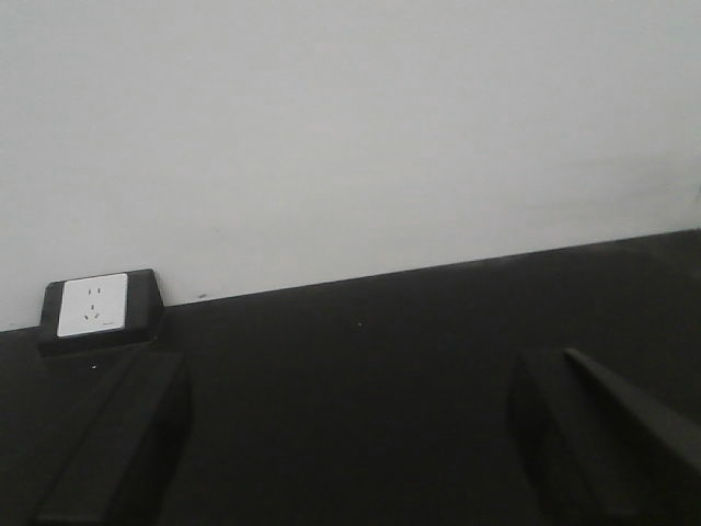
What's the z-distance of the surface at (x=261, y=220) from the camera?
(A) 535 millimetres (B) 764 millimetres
B
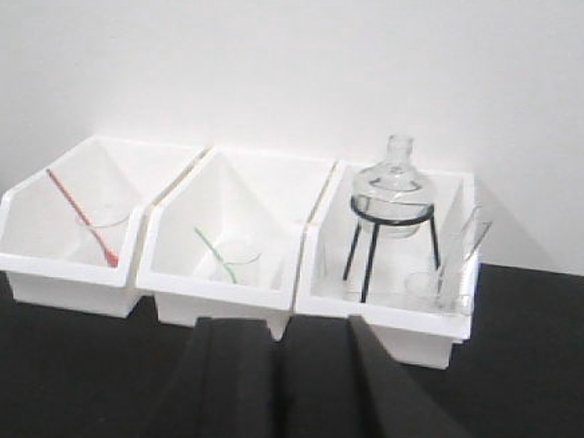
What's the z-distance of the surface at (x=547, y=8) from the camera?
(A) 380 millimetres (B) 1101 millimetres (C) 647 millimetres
C
